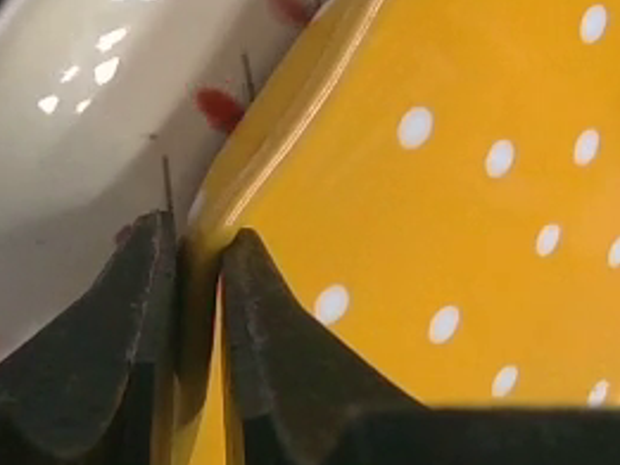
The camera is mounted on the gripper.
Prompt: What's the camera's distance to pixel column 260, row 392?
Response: The depth is 84 mm.

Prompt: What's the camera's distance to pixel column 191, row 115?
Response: The depth is 155 mm.

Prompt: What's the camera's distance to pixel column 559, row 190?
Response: The depth is 209 mm.

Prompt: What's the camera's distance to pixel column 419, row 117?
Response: The depth is 174 mm.

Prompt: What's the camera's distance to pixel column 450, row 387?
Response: The depth is 210 mm.

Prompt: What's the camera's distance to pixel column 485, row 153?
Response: The depth is 190 mm.

